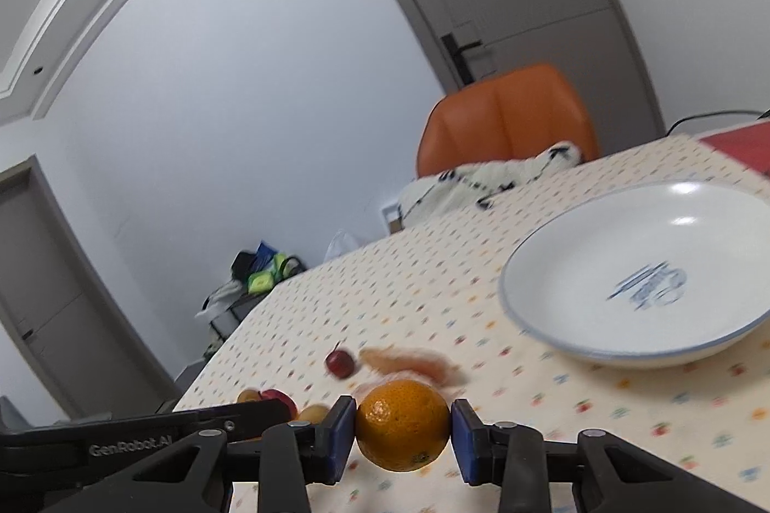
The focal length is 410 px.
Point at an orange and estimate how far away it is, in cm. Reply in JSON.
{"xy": [401, 424], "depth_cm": 12.2}
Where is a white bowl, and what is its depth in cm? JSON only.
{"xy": [648, 276], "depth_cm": 25.1}
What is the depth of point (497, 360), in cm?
26.9
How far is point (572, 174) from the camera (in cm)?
51.0
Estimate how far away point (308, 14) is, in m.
1.45
